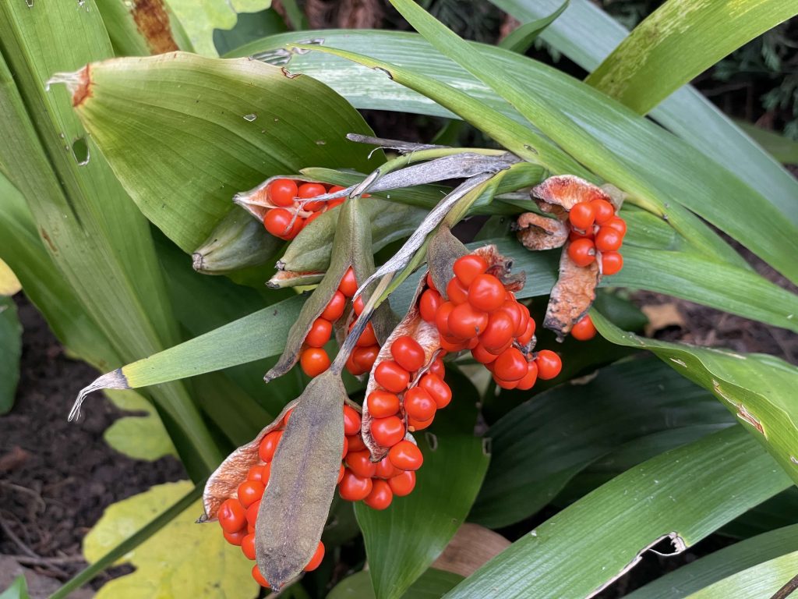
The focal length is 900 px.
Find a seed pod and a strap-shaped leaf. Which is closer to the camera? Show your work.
Seed pod: at (301, 481), depth ≈ 21.8 cm
Strap-shaped leaf: at (210, 132), depth ≈ 25.7 cm
Comparison: 21.8 < 25.7
Answer: seed pod
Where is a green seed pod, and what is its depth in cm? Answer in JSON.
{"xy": [235, 245], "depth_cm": 26.7}
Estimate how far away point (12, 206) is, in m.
0.320
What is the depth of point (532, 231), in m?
0.282
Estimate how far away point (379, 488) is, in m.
0.245
